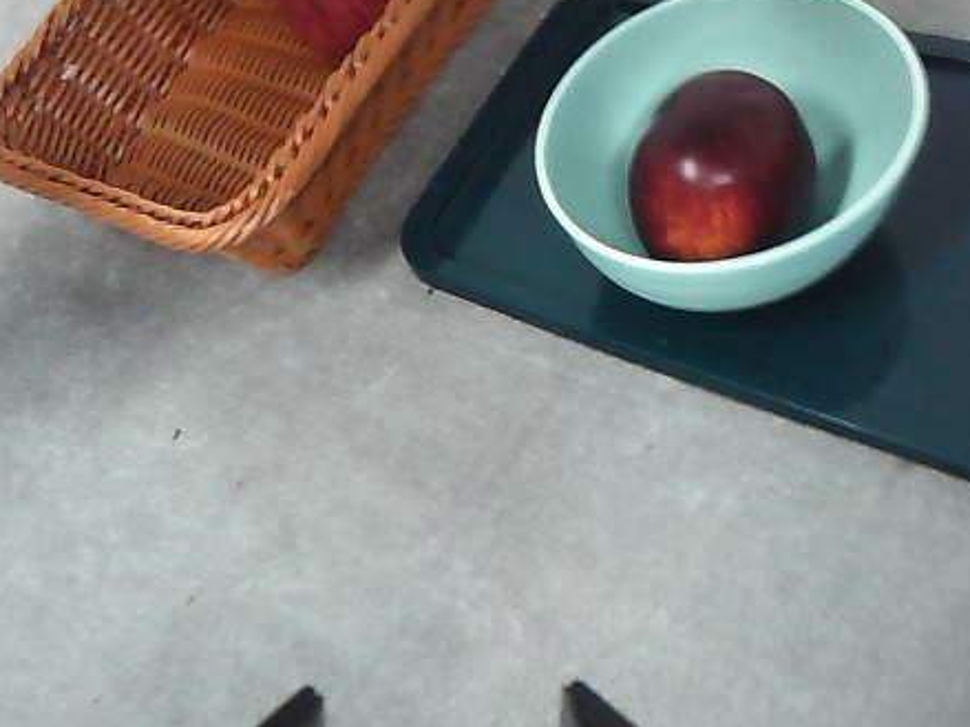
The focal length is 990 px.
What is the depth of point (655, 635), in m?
0.316
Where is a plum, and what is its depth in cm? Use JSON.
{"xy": [723, 166], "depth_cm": 31.4}
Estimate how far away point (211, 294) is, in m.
0.448
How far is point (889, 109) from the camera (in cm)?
31.4
